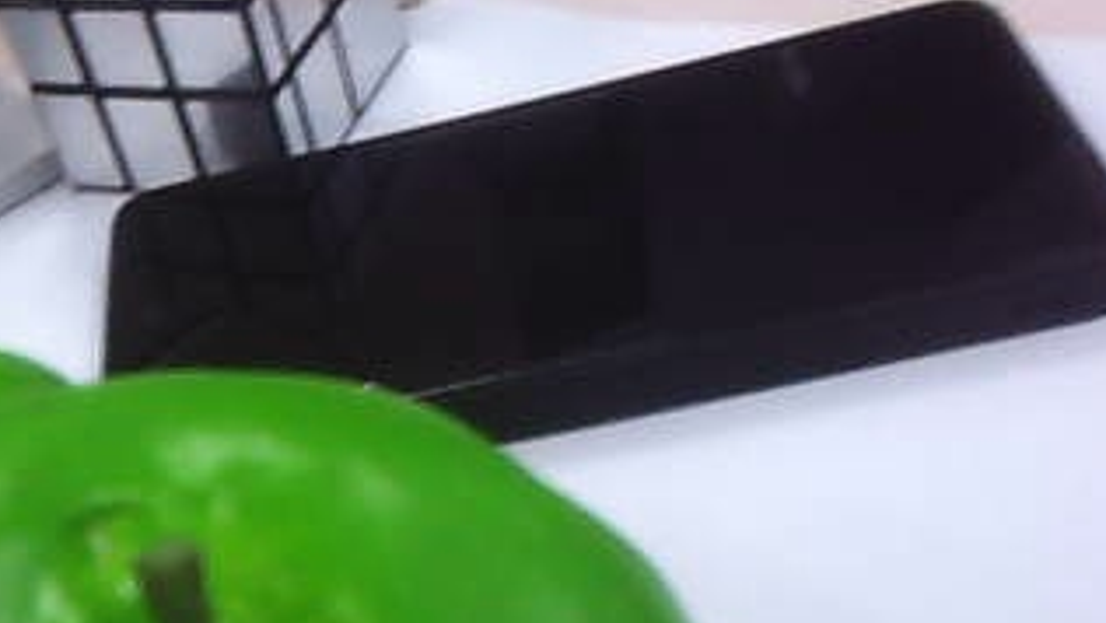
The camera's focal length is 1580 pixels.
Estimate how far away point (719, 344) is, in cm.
24.6
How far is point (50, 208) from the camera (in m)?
0.337
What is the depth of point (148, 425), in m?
0.099
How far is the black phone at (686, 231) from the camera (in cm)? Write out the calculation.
Actual size: about 16.4 cm
Opposite edges: (107, 357), (1089, 144)
Apparent size = sqrt((1089 - 107)^2 + (357 - 144)^2) = 1005 px
Depth = focal length * actual size / apparent size = 1580 * 16.4 / 1005 = 25.8 cm
